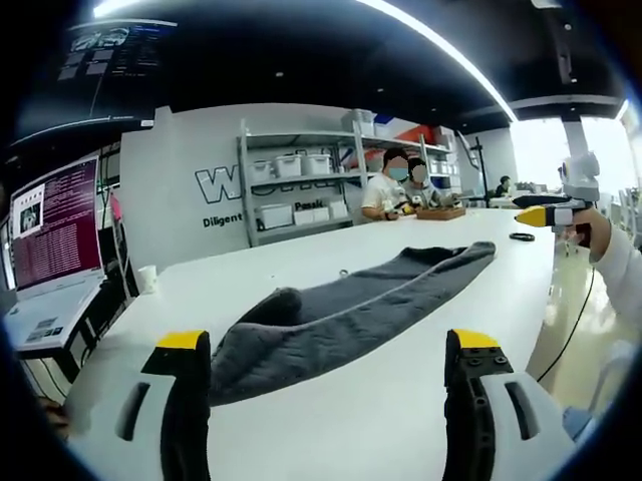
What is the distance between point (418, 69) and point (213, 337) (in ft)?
11.972

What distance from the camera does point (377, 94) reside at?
2.880 metres

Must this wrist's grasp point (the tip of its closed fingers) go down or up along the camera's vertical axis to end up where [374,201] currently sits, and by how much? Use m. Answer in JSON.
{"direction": "up", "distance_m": 0.354}

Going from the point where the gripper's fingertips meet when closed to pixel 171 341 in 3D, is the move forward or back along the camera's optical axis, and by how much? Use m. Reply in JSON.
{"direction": "back", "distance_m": 0.046}

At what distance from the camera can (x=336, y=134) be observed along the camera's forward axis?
2.573 meters

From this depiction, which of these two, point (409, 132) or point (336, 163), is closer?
point (336, 163)

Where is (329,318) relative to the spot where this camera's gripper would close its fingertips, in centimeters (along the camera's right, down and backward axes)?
(1.0, 7.3, -19.6)

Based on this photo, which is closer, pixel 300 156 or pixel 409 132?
pixel 300 156

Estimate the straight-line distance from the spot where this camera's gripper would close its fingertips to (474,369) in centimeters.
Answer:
9.2

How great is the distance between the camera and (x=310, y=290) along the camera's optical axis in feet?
1.507

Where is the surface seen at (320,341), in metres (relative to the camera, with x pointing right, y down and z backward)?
(-0.006, 0.137, -0.264)

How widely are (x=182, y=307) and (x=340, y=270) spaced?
438mm

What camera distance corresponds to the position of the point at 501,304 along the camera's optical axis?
0.838ft

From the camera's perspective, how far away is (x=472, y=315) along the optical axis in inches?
10.14

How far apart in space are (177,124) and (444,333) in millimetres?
3286

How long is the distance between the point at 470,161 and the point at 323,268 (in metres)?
1.828

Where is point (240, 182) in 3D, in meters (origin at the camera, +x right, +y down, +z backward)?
(-1.127, -0.759, -2.609)

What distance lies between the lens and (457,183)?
13.157 feet

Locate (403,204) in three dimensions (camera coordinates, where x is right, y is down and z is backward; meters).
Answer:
(0.661, -0.293, -1.686)

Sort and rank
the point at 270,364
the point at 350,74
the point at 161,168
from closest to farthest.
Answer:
the point at 270,364
the point at 161,168
the point at 350,74

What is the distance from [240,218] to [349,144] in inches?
81.17

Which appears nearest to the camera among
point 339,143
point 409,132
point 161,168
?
point 161,168

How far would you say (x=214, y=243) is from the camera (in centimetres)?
252.4

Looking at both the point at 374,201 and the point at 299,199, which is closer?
the point at 374,201

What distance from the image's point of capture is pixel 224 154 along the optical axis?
96.76 inches

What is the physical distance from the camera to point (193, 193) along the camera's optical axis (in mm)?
2316
